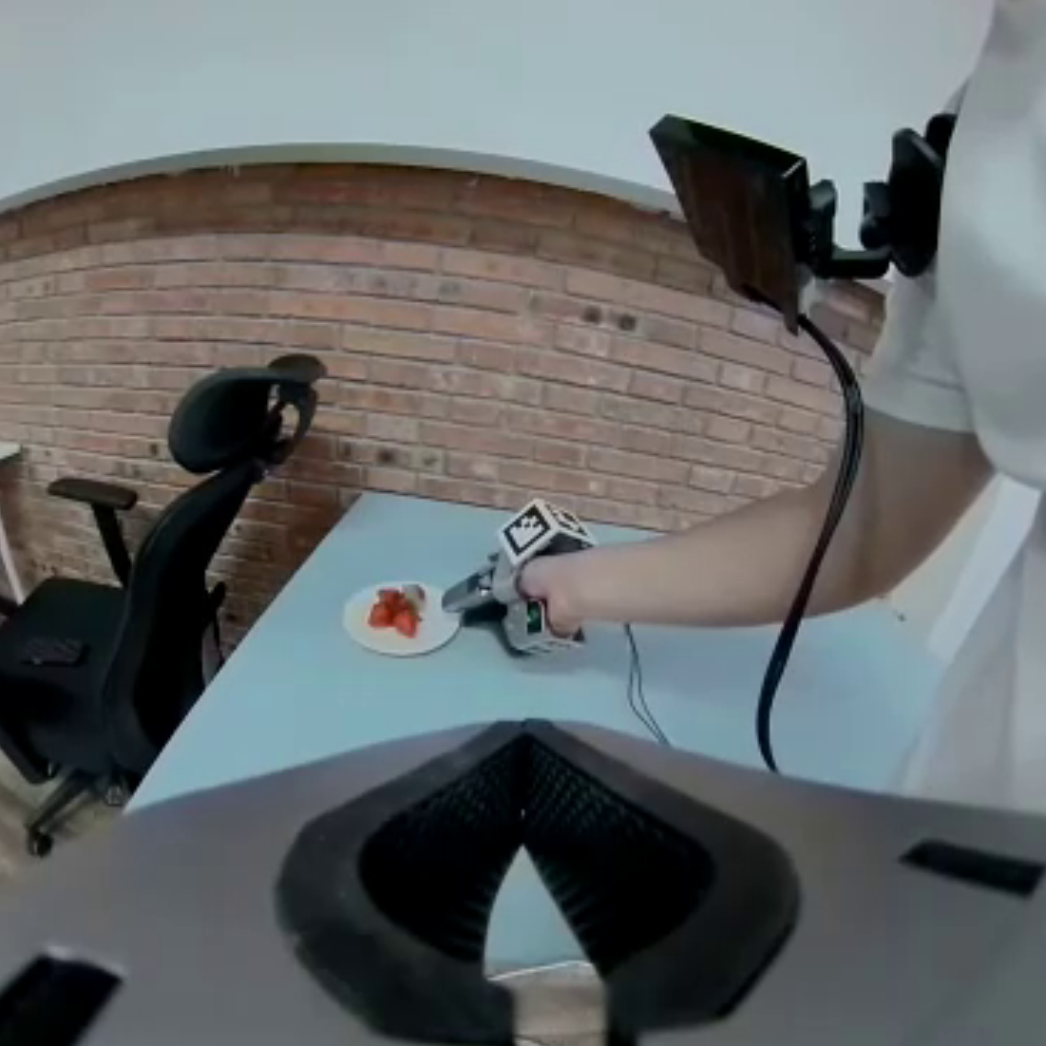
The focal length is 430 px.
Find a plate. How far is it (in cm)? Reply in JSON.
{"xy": [437, 622], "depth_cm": 56.3}
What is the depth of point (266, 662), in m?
0.45
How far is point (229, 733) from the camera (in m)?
0.35
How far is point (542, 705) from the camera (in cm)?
47.2
